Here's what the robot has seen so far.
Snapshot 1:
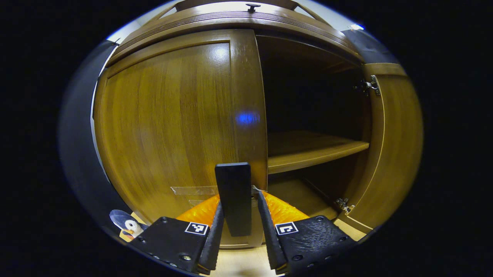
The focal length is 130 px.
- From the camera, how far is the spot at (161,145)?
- 0.119m
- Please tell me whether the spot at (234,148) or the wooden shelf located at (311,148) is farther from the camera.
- The wooden shelf located at (311,148)
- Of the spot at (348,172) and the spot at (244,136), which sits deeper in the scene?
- The spot at (348,172)
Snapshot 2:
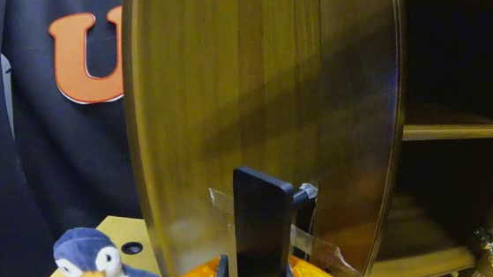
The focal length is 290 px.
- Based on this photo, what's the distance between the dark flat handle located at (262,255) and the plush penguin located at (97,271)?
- 0.303m
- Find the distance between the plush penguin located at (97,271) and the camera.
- 0.294m
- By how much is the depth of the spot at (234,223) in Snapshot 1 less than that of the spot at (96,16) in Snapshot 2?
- 0.473m
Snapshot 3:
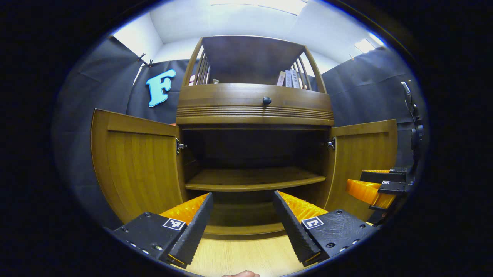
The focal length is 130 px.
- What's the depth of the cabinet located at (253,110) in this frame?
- 0.329m
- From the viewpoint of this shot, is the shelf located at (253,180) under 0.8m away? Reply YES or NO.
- YES
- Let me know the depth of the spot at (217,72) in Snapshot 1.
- 0.110m
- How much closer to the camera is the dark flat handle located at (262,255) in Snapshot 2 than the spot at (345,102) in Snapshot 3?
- 0.665m
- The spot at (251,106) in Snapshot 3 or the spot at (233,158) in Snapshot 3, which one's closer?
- The spot at (251,106) in Snapshot 3
